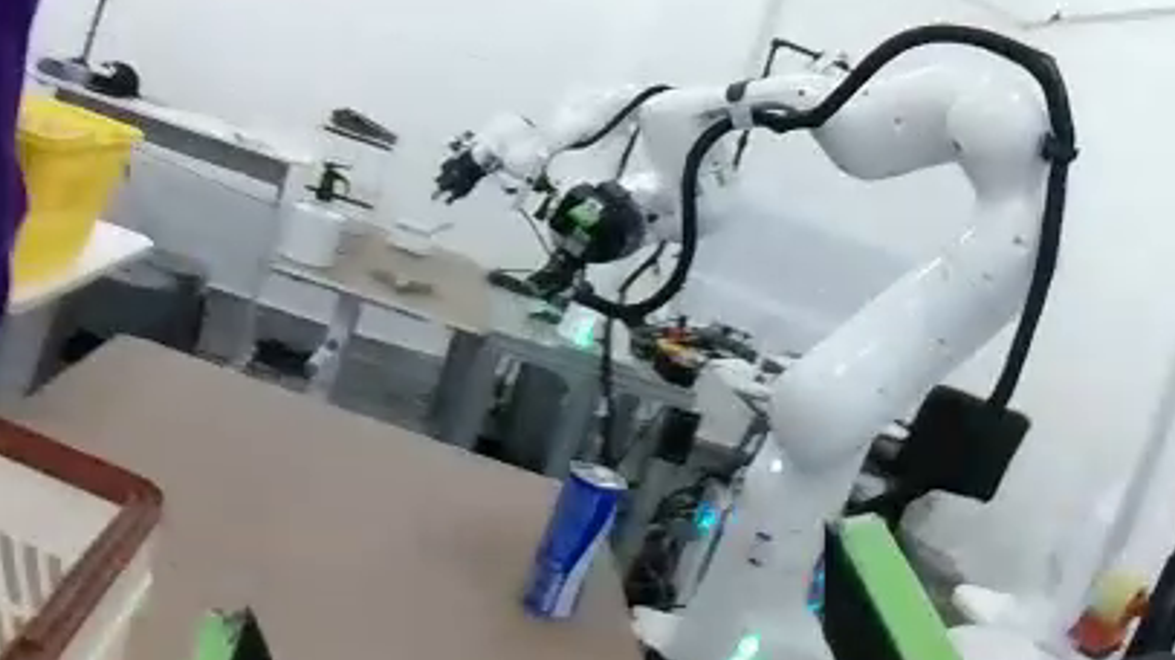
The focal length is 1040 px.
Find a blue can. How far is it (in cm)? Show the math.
Pixel: (588, 505)
Edge pixels: (542, 618), (603, 467)
Apparent size = √((603 - 542)² + (618 - 467)²) = 163 px
True size ≈ 14.0 cm
Distance = focal length × true size / apparent size = 1040 × 14.0 / 163 = 89.3 cm
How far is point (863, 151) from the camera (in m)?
1.04
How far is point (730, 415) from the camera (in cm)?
296.5
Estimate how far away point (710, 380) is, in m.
2.88
